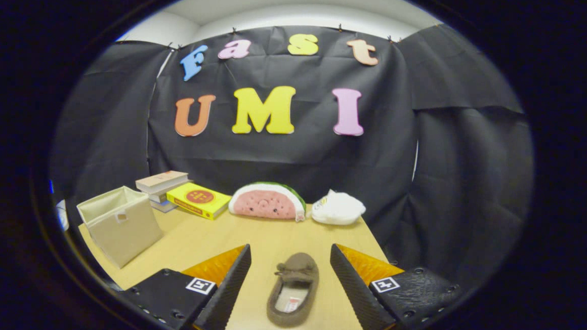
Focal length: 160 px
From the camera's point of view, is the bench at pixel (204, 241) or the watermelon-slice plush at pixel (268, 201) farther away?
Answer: the watermelon-slice plush
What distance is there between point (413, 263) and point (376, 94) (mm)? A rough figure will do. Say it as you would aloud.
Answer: one thousand eighty-five millimetres
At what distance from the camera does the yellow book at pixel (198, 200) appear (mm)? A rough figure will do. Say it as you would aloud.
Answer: five hundred sixty-three millimetres
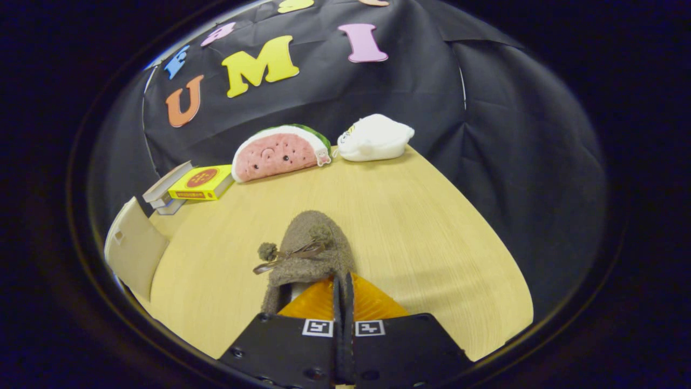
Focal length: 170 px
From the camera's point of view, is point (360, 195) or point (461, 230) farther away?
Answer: point (360, 195)
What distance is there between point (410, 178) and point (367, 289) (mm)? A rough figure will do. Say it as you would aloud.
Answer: two hundred seventy-eight millimetres
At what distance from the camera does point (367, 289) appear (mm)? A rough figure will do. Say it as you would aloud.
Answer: one hundred ten millimetres
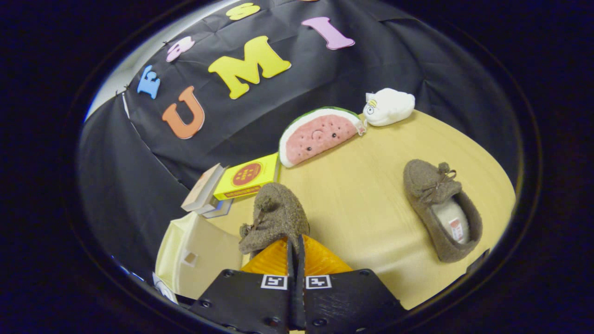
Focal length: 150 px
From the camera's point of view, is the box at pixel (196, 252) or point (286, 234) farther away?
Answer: the box at pixel (196, 252)
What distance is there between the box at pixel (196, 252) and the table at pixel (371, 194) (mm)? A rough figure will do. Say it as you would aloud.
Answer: three hundred eighty-three millimetres
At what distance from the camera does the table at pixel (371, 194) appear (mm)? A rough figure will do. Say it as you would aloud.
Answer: two hundred seventy-nine millimetres
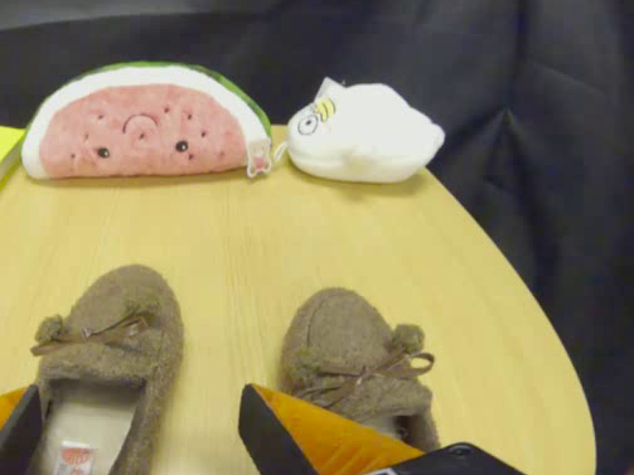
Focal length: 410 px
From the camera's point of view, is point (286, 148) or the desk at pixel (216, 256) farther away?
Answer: point (286, 148)
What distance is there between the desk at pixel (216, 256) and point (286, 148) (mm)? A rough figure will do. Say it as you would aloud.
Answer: two hundred forty-five millimetres
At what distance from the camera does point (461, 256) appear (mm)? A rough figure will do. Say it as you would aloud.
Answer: four hundred twenty-eight millimetres
